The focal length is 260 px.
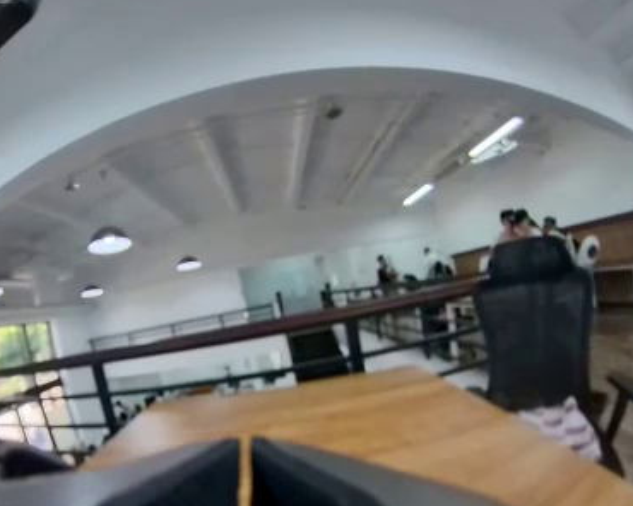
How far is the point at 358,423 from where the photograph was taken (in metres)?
0.537

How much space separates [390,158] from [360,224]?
74.84 inches

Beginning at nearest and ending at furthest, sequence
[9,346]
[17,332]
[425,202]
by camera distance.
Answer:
[9,346], [17,332], [425,202]

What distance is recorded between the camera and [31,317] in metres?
3.318

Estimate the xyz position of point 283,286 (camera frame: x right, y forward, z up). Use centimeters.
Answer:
(-83.2, 654.9, -83.7)

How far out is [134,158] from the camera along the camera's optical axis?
3.432 meters

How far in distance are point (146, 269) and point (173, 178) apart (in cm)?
281.8

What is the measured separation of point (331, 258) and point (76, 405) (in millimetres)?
7668

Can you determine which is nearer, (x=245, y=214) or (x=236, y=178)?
(x=236, y=178)

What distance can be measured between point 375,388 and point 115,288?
722.6 cm

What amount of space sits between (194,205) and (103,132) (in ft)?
15.986

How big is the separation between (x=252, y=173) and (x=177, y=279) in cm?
323.9

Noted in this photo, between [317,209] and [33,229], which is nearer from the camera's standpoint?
[33,229]

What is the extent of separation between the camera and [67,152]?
1.058 m

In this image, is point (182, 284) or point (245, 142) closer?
point (245, 142)

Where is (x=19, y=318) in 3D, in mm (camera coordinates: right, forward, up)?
(-6222, 3065, -1036)

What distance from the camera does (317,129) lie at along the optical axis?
14.138ft

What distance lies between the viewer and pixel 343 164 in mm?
5664

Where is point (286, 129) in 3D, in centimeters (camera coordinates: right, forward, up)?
(-41.2, 419.3, 203.3)

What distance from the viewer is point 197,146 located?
12.816ft

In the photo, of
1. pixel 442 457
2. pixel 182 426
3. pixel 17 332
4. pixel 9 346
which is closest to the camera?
pixel 442 457

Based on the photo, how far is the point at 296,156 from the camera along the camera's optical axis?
4897 millimetres

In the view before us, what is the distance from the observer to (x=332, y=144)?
485.9 centimetres
